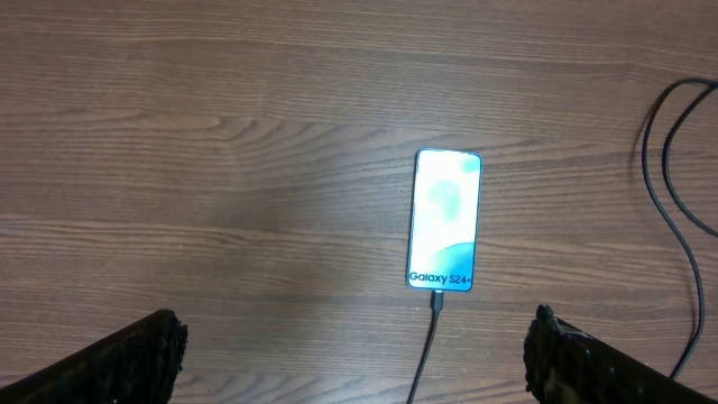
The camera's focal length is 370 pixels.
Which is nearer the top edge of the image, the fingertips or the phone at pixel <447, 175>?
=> the phone at pixel <447, 175>
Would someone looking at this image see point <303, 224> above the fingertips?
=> yes
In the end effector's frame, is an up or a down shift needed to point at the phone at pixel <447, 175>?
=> down
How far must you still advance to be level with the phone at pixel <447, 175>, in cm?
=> 31.4
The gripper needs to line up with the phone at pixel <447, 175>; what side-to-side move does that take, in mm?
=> right 98
